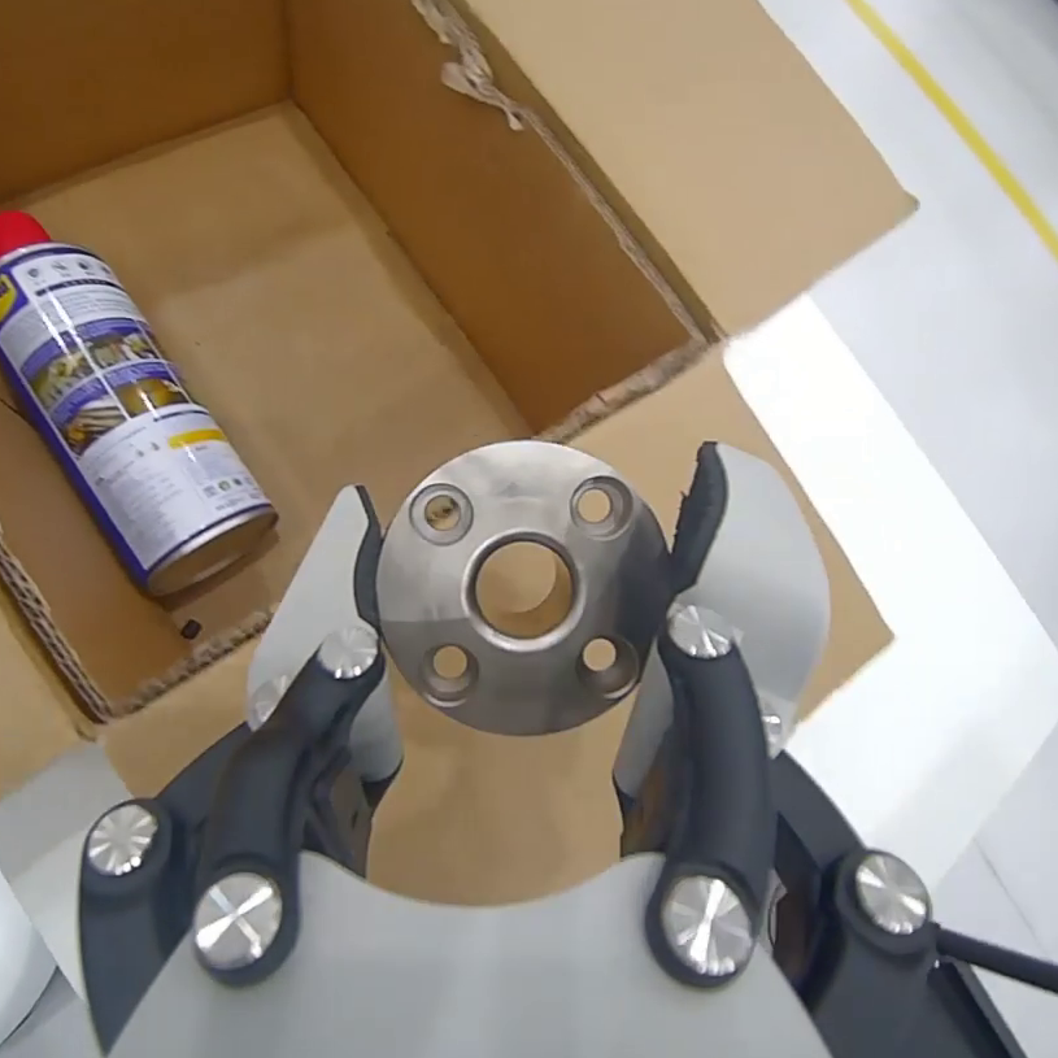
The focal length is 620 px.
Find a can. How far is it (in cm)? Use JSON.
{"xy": [148, 460], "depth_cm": 25.3}
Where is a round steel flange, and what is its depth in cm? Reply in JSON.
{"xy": [540, 669], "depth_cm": 10.9}
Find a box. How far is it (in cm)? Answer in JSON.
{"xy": [431, 140], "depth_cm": 29.3}
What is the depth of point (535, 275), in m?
0.288
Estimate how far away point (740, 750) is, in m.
0.071
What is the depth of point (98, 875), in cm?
6.9
